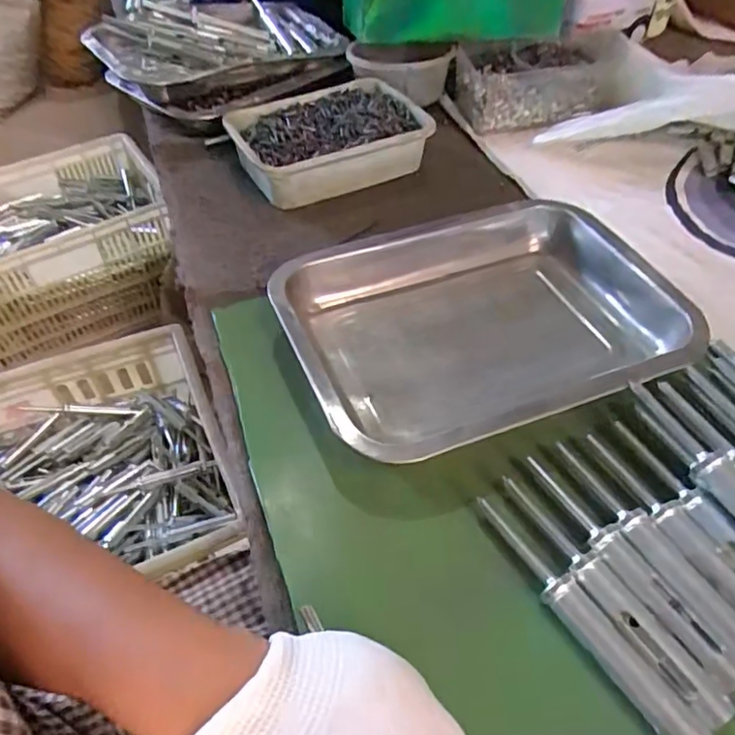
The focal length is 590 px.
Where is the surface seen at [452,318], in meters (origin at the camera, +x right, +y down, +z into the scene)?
(0.063, -0.035, 0.450)

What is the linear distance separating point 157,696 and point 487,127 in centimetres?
60.7

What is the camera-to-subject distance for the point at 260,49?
716mm

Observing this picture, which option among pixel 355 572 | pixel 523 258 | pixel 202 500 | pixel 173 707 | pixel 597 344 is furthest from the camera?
pixel 202 500

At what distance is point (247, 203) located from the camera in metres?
0.569

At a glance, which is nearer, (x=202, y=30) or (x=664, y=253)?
(x=664, y=253)

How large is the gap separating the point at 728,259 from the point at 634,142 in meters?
0.170

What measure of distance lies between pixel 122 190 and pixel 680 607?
1.243 meters

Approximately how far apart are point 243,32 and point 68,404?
531mm

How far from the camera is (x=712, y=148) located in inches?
23.58

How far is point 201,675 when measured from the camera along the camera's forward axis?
21.8cm

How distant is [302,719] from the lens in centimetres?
20.0

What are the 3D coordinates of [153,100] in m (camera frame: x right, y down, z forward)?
(-0.214, -0.263, 0.598)

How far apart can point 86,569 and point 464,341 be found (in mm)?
293

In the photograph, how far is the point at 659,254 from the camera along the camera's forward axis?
484 millimetres

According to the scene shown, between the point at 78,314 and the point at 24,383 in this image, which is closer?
the point at 24,383

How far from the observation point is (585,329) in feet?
1.461

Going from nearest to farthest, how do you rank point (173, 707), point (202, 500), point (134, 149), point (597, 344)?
point (173, 707), point (597, 344), point (202, 500), point (134, 149)

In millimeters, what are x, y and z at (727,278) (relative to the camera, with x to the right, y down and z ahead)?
(276, -66, 474)

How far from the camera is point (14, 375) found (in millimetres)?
749

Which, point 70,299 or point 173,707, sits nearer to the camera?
point 173,707

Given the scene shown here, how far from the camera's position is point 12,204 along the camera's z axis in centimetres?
114.9

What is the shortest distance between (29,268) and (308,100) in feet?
2.213
